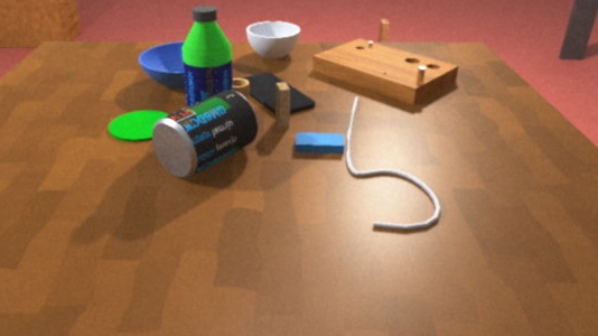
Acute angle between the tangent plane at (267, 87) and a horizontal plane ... 0 deg
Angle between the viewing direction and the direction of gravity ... 58 deg
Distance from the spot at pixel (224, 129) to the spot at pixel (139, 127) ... 0.168 m
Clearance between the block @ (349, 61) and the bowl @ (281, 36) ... 0.057 m
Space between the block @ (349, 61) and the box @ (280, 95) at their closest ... 0.170 m
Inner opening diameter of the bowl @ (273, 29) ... 0.091 m
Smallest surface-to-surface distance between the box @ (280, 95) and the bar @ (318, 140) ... 0.038 m
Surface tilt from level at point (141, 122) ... 0 deg
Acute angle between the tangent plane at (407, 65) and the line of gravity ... 84 deg
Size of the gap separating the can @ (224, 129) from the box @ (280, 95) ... 0.065 m
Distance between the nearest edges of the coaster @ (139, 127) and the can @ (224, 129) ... 0.059 m
